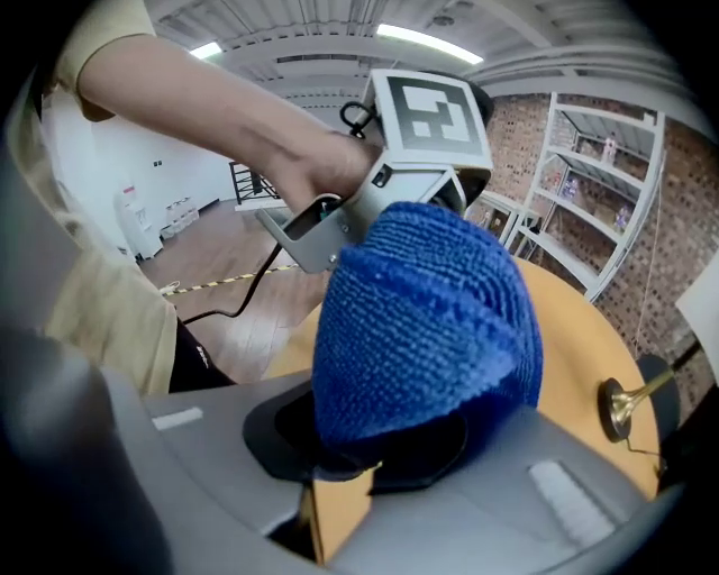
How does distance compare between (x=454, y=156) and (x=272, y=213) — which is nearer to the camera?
(x=454, y=156)

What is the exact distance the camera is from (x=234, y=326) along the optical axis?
1.083m

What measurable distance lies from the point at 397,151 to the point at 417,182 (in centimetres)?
1.8

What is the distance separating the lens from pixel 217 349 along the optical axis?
3.065 feet

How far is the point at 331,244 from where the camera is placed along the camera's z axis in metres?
0.101

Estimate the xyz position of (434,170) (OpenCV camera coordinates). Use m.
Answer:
(0.036, -0.056, 0.071)

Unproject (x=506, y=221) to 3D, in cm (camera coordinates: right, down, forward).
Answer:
(203.5, -85.0, 187.8)

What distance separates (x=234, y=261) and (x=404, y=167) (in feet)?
6.867

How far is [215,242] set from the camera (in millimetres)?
1895

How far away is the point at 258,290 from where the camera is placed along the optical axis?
1.346 meters

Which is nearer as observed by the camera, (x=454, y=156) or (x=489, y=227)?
(x=454, y=156)

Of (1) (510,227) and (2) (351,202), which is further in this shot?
(1) (510,227)

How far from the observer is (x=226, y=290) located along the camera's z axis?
1286 mm

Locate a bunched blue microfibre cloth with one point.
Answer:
[422, 315]

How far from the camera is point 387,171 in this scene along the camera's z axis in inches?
2.89

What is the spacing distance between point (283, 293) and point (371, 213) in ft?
4.653

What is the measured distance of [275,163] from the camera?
0.089 m

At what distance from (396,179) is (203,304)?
1763 mm
